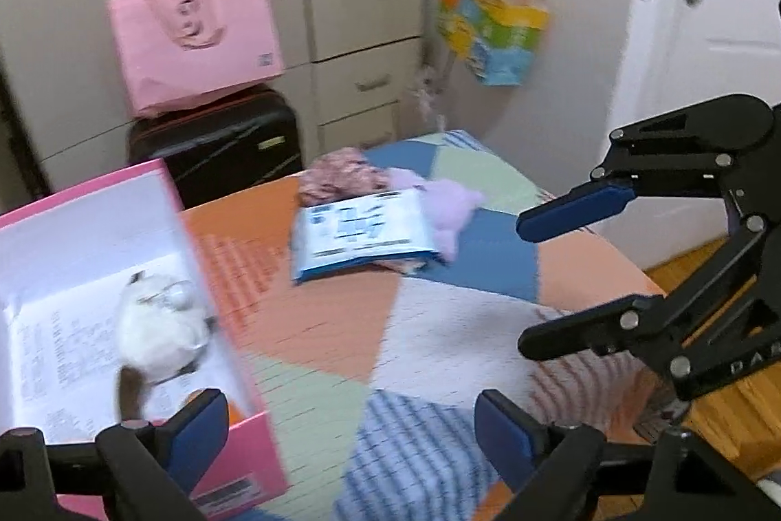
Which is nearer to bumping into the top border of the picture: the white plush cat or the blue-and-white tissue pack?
The blue-and-white tissue pack.
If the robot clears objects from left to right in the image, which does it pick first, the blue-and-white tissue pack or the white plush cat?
The white plush cat.
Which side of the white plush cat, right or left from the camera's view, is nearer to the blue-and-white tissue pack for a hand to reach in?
Right.
